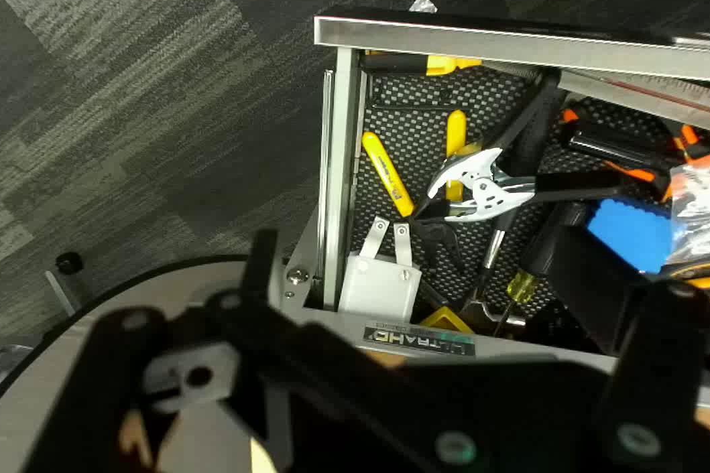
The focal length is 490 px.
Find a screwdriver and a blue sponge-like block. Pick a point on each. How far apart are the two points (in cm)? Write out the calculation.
Screwdriver: pixel (566, 210), depth ≈ 38.1 cm
Blue sponge-like block: pixel (631, 227), depth ≈ 37.3 cm
Offset in the image plane ≈ 4.8 cm
Depth offset = 38.1 - 37.3 = 0.8 cm
Straight-line distance = √(offset in the image plane² + depth offset²) = √(4.8² + 0.8²) = 4.9 cm
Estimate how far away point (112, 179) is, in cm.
142.1
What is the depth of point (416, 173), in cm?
41.4
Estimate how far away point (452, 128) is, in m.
0.386
